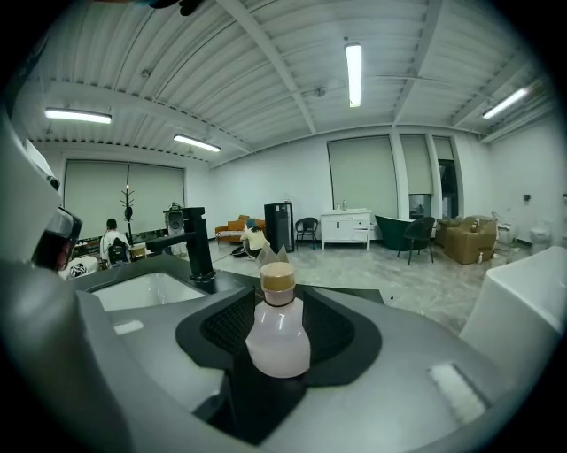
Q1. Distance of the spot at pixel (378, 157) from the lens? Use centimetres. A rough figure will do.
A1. The camera is 245 cm from the spot at pixel (378, 157).

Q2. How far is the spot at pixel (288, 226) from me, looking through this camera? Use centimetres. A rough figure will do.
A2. About 265 cm.

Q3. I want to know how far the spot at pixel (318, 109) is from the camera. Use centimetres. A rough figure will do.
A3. Its depth is about 204 cm.

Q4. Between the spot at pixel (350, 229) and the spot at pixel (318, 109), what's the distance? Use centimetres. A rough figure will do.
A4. The distance is about 239 cm.

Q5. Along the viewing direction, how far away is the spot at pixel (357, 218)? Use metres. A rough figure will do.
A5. 2.31 m or so.

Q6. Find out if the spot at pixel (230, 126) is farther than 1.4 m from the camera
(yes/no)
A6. yes

